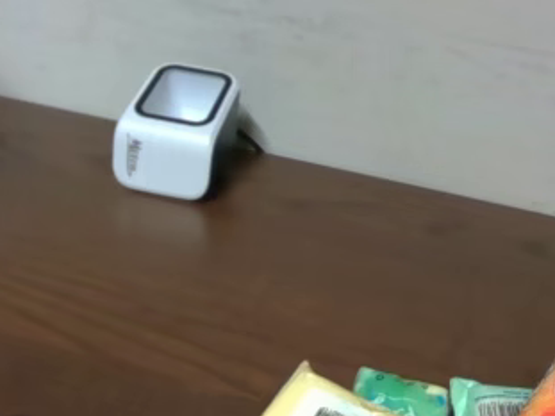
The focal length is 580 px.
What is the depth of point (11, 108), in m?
0.645
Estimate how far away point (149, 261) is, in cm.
42.7
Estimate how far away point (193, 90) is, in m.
0.530
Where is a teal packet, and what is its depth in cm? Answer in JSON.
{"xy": [405, 397], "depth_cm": 30.0}
